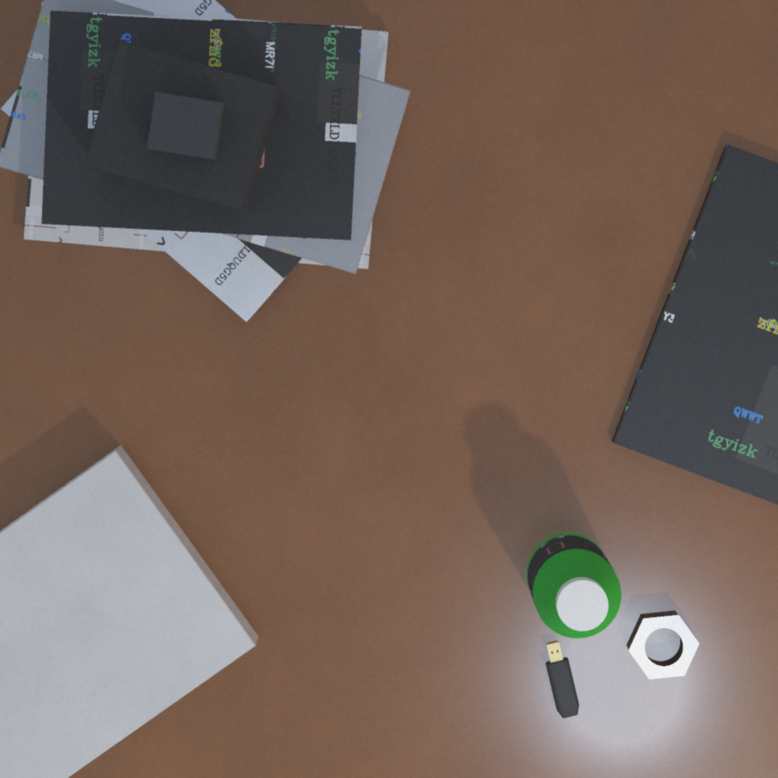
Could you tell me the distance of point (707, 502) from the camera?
66.08 inches

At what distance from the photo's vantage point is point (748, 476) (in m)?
1.667

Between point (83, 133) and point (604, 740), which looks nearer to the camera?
point (83, 133)

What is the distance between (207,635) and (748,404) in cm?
36.9

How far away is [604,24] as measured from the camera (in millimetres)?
1656

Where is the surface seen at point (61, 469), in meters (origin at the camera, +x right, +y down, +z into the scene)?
(-0.207, 0.051, 1.677)

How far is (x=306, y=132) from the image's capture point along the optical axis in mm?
1539

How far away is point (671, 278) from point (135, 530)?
37.1cm

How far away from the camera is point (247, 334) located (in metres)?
1.671

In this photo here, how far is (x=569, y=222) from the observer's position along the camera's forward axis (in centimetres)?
166.5

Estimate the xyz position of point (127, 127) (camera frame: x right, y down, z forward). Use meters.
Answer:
(-0.145, -0.145, 1.469)

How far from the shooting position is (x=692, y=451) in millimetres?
1666

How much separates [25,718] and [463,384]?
345 mm

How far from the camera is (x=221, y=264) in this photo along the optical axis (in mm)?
1625

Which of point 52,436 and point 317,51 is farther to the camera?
point 52,436

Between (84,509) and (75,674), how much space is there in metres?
0.103

